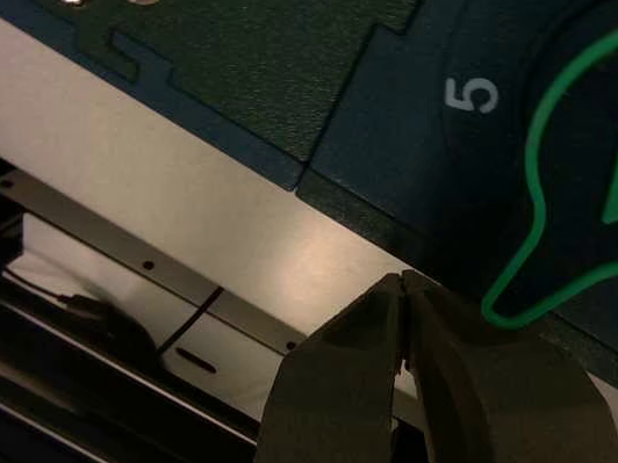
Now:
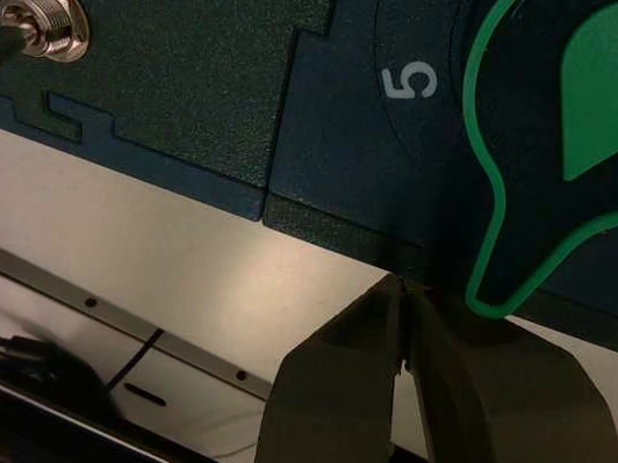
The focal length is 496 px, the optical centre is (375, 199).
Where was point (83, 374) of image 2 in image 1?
[137, 336]
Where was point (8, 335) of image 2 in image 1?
[70, 294]
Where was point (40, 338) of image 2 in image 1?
[99, 298]
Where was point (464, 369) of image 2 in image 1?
on the gripper
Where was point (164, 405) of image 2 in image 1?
[214, 372]
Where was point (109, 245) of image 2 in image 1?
[179, 198]
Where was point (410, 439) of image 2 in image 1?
hidden
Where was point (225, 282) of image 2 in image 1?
[294, 240]
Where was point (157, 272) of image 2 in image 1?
[225, 227]
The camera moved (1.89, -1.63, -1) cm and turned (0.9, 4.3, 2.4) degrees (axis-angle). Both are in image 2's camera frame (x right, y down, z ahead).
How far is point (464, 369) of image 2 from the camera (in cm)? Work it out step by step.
Match in image 1: it moves with the camera, so can't triangulate
Depth by eye ≈ 8.0 cm
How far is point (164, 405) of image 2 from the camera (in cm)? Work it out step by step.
Match in image 1: (214, 372)
Lens distortion: small
Corrected for the turn = (214, 372) rotated by (-0.9, -4.3, -2.4) degrees = (179, 393)
Shift in x = 179 − 164 = 15 px
Pixels from centre = 179 − 375 = -196 px
Depth = (focal length × move right − pixels from centre × move ahead) / shift = (496 × 1.89 − (-196) × (-1)) / 15 = (937.44 − 196) / 15 = 741.44 / 15 = 49.4 cm
